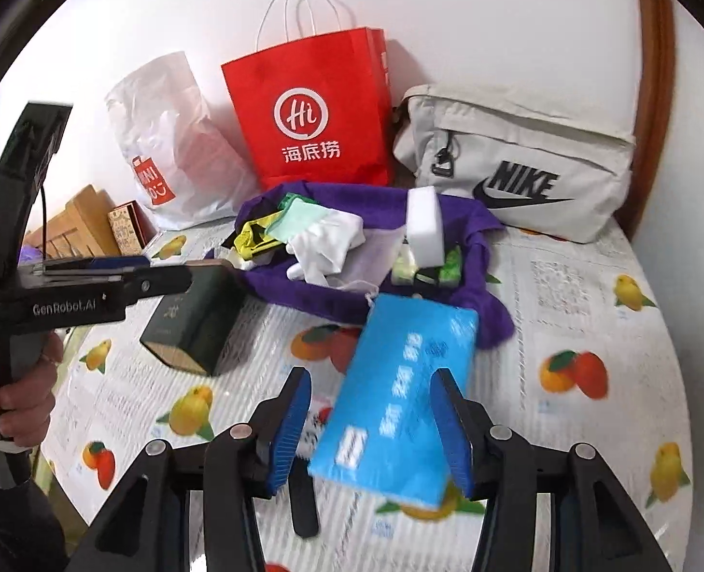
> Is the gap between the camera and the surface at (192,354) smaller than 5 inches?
No
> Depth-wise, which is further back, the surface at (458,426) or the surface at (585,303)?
surface at (585,303)
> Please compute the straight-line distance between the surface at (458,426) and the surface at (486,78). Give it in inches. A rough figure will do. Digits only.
21
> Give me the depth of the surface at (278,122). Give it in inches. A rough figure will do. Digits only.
16
